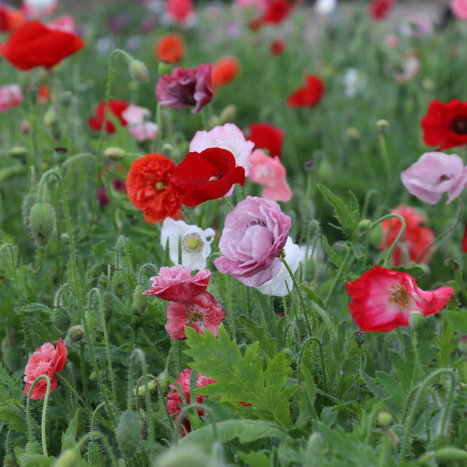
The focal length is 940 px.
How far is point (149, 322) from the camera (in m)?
0.588
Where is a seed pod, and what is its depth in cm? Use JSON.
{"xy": [128, 433], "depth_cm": 44.6}
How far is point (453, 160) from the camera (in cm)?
59.5
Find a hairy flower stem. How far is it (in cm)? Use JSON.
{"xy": [76, 282], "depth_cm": 50.6}
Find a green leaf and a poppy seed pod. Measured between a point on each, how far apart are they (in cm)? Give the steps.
Green leaf: pixel (242, 375), depth ≈ 49.0 cm
Poppy seed pod: pixel (41, 223), depth ≈ 56.3 cm
Offset across the image ≈ 14.5 cm
Depth offset = 56.3 - 49.0 = 7.3 cm
Total distance = √(offset across the image² + depth offset²) = √(14.5² + 7.3²) = 16.2 cm
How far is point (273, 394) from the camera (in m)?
0.491
